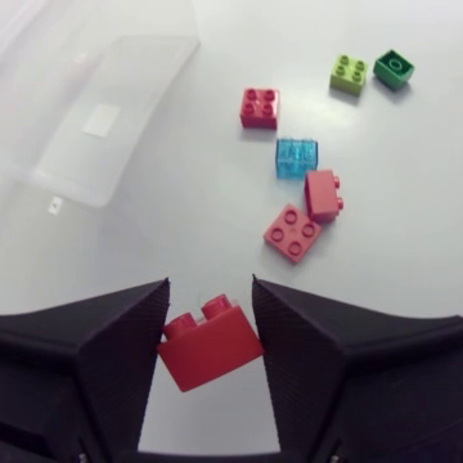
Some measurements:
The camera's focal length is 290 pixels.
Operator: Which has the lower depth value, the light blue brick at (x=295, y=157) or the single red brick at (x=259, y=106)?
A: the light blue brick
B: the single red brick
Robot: A
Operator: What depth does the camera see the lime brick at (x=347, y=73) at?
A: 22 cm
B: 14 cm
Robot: A
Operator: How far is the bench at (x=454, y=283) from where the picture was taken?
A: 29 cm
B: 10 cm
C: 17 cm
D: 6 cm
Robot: C
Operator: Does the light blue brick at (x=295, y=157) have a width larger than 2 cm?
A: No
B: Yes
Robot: B
